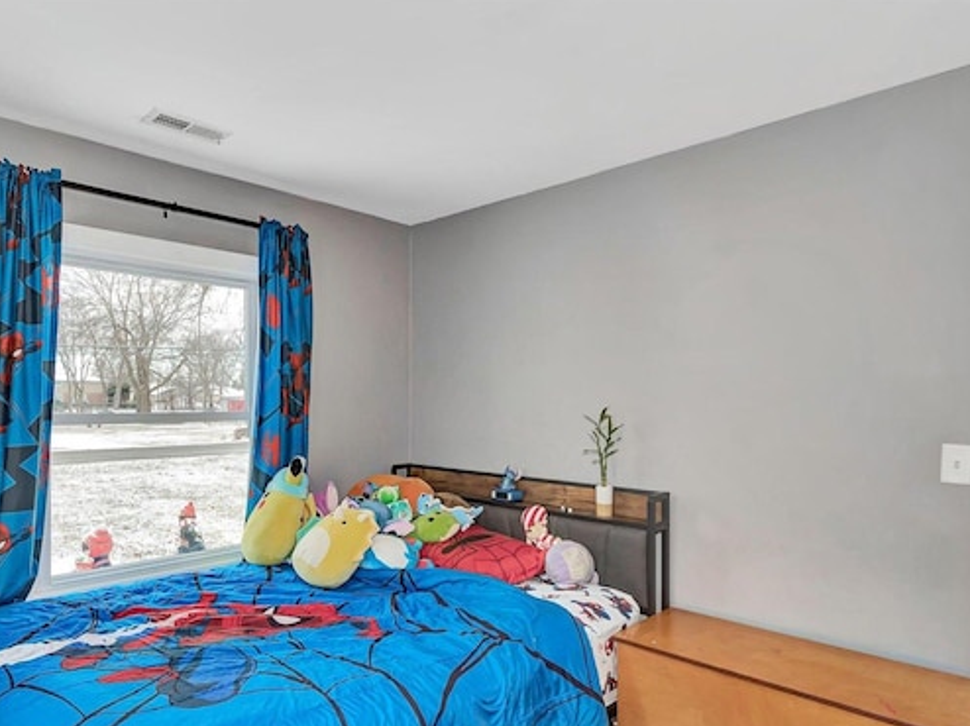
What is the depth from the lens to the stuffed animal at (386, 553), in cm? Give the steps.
Edge pixels: (365, 551), (419, 551)
Actual span parallel to the image plane ~ 23.2 cm
Span in the image = 419 - 365 = 54 px
Focal length ~ 660 px
Distance from the camera = focal length * actual span / span in the image = 660 * 23.2 / 54 = 283.6 cm
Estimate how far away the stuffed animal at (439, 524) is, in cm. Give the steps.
Edge pixels: (412, 532), (460, 525)
Actual span parallel to the image plane ~ 22.9 cm
Span in the image = sqrt((460 - 412)**2 + (532 - 525)**2) = 49 px
Distance from the camera = focal length * actual span / span in the image = 660 * 22.9 / 49 = 308.4 cm
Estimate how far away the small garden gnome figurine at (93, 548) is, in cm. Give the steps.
Edge pixels: (97, 528), (97, 569)
Actual span parallel to the image plane ~ 18.1 cm
Span in the image = 569 - 528 = 41 px
Distance from the camera = focal length * actual span / span in the image = 660 * 18.1 / 41 = 291.4 cm
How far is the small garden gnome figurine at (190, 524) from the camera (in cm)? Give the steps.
Edge pixels: (188, 500), (196, 551)
Actual span parallel to the image plane ~ 25.2 cm
Span in the image = sqrt((196 - 188)**2 + (551 - 500)**2) = 52 px
Distance from the camera = focal length * actual span / span in the image = 660 * 25.2 / 52 = 319.8 cm
